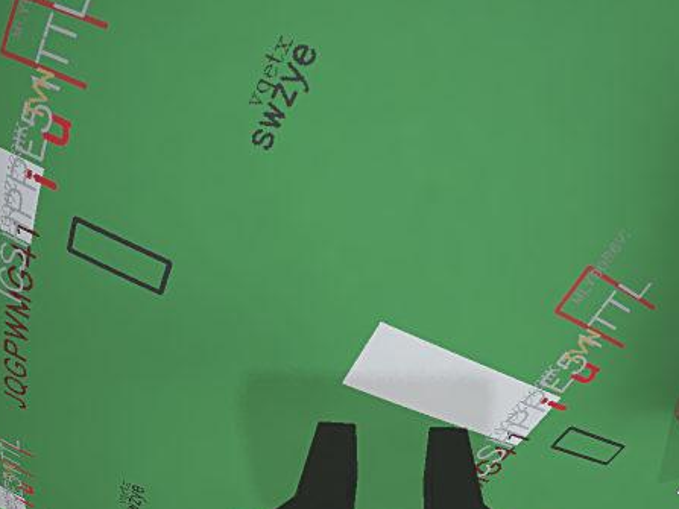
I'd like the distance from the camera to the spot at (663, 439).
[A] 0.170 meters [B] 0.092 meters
A
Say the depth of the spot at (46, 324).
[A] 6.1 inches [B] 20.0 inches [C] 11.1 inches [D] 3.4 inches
A
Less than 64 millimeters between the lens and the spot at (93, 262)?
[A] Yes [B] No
B
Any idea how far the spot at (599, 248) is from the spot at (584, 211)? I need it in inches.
0.5 inches
